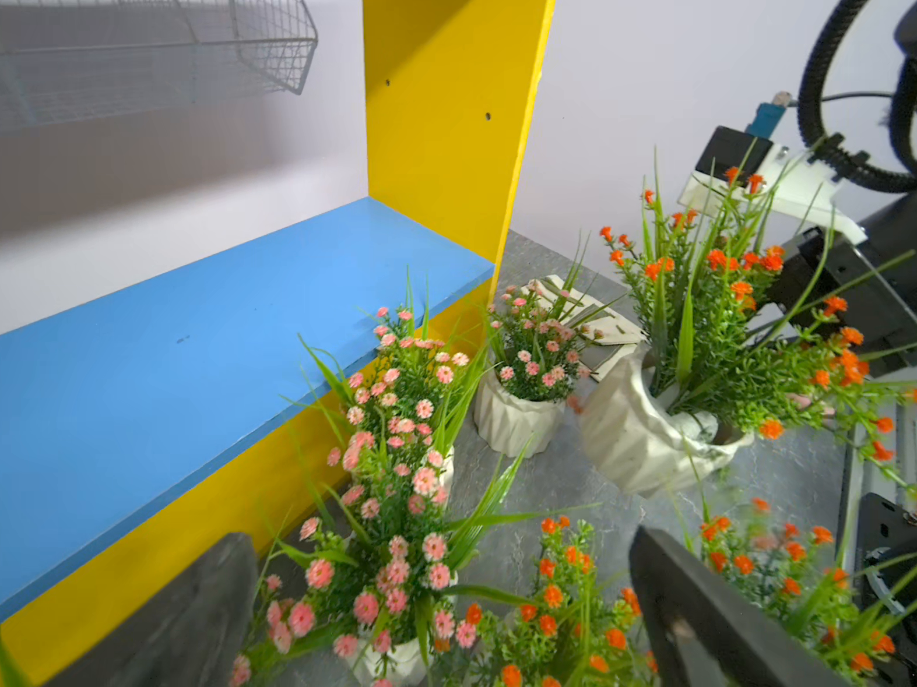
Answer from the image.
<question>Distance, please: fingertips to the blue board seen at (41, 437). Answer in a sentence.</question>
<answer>The blue board seen at (41, 437) lies roughly 0.277 metres from the fingertips.</answer>
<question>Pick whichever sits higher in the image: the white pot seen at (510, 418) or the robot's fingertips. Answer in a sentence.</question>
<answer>In the image, the white pot seen at (510, 418) appears higher than the robot's fingertips.</answer>
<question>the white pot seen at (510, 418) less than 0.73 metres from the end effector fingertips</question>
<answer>yes</answer>
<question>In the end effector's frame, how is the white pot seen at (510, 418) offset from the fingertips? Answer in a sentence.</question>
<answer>In the end effector's own frame, reaching the white pot seen at (510, 418) takes a move of 0.073 metres right, 0.155 metres down and 0.244 metres forward.</answer>
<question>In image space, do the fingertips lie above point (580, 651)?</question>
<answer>Yes.</answer>
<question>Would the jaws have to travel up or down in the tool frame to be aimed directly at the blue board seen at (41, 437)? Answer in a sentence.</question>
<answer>In the gripper frame, the vertical direction toward the blue board seen at (41, 437) is down.</answer>
